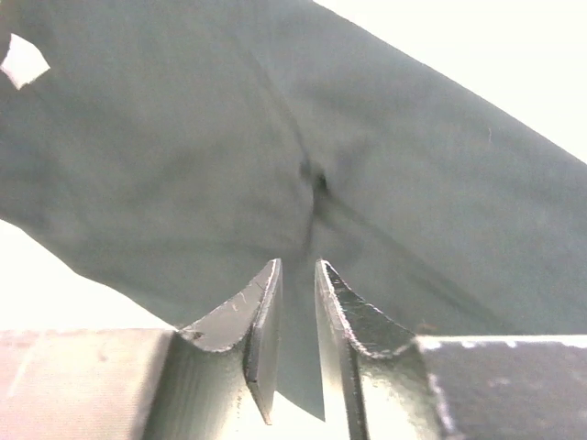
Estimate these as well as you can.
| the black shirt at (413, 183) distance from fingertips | 0.13 m |
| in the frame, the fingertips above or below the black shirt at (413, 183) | below |
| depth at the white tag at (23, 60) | 0.25 m |
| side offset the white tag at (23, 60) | 0.20 m left |
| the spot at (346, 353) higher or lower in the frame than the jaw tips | lower |
